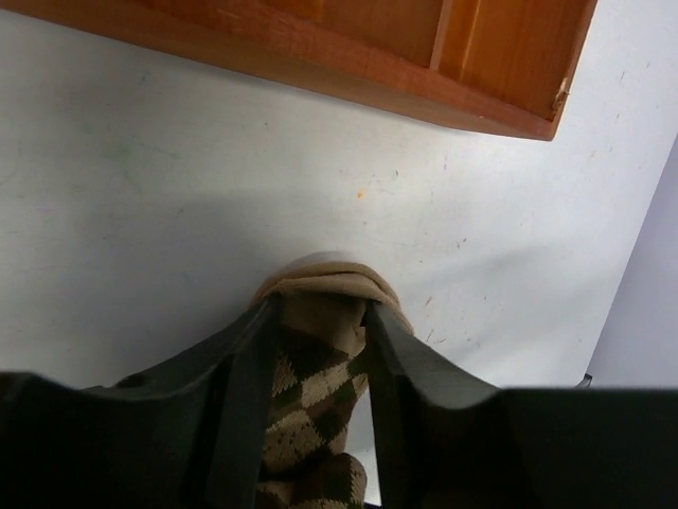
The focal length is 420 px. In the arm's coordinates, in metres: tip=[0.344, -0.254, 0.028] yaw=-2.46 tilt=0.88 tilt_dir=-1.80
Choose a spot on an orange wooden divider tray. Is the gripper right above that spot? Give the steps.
Orange wooden divider tray: pixel (485, 66)
Where the gripper would land: (305, 297)
Gap right in the picture ≈ 0.091 m
Gap up in the picture ≈ 0.082 m
Picture right, in the arm's axes = (cos(yaw), sin(yaw)) = (cos(-2.46), sin(-2.46)) = (-0.777, -0.630)
Picture up, in the arm's axes = (-sin(yaw), cos(yaw)) = (0.630, -0.777)
Move = gap right · picture right + gap up · picture up = 0.091 · (-0.777, -0.630) + 0.082 · (0.630, -0.777) = (-0.019, -0.121) m
Target = tip + move = (0.344, -0.254) + (-0.019, -0.121) = (0.325, -0.375) m
Distance to move = √((-0.019)² + (-0.121)²) = 0.122 m
Lined up (within 0.02 m)? 0.122 ≥ 0.02, so no
